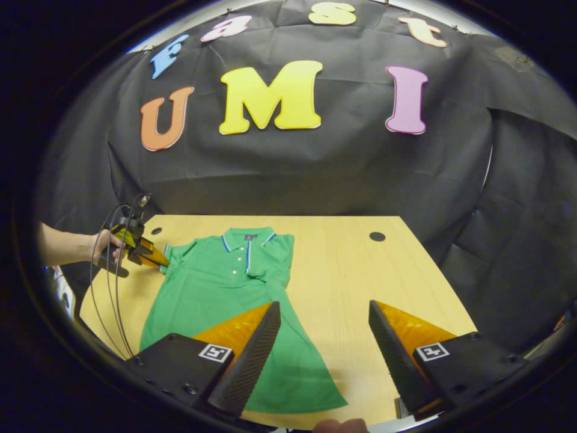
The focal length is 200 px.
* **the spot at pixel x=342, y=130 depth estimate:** 550 millimetres
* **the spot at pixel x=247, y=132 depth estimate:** 593 millimetres
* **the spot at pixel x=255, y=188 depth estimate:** 696 millimetres
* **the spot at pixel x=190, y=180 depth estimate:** 694 millimetres
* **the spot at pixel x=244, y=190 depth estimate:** 705 millimetres
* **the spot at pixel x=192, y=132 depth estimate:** 599 millimetres
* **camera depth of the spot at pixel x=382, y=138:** 534 millimetres
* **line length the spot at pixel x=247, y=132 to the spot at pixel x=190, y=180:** 314 millimetres
